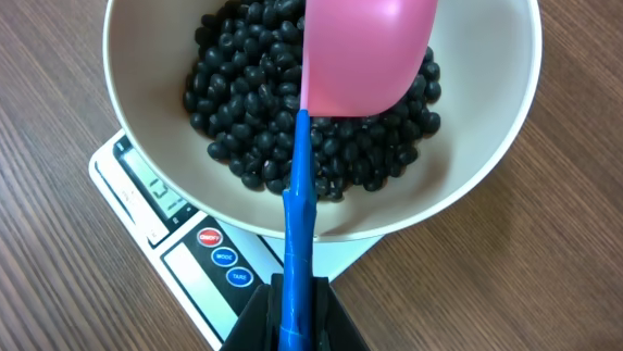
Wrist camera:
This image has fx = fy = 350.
- the pink scoop at (366, 44) camera depth: 9.3 centimeters
- range to the point at (568, 108): 23.7 centimeters
- measured distance the point at (82, 11) to the pink scoop at (366, 44): 25.7 centimeters
- 3D dist the point at (4, 290) to the point at (375, 64): 26.5 centimeters
- the point at (60, 87) compared to the point at (375, 64), nearer: the point at (375, 64)
- the point at (127, 105) camera distance: 13.1 centimeters
- depth at the point at (4, 290): 21.6 centimeters
